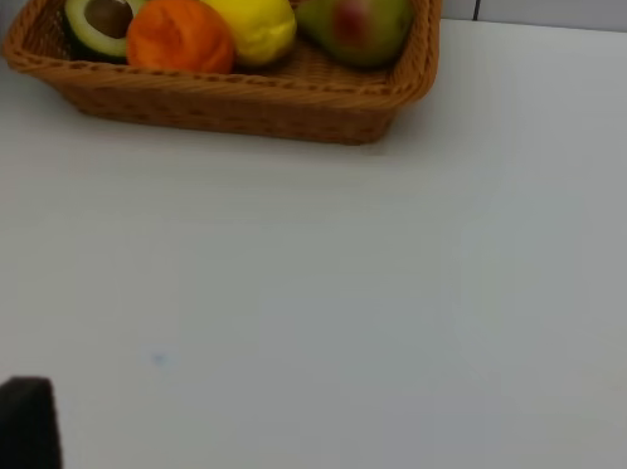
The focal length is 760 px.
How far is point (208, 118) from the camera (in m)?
0.522
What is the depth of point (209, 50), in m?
0.522
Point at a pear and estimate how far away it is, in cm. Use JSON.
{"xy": [360, 19], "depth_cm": 54.3}
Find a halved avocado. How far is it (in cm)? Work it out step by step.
Pixel: (101, 10)
Edge pixels: (64, 10), (126, 31)
Size in pixels = √((126 - 64)² + (31 - 10)²) = 65 px
Real size ≈ 4.6 cm
Distance from the camera = focal length × real size / size in pixels = 760 × 4.6 / 65 = 53.8 cm
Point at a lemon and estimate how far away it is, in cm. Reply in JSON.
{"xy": [254, 6], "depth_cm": 54.8}
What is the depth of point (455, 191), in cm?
50.2
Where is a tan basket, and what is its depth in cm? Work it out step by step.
Pixel: (312, 98)
Edge pixels: (18, 17), (437, 52)
Size in pixels = √((437 - 18)² + (52 - 17)²) = 420 px
Real size ≈ 28.5 cm
Distance from the camera = focal length × real size / size in pixels = 760 × 28.5 / 420 = 51.6 cm
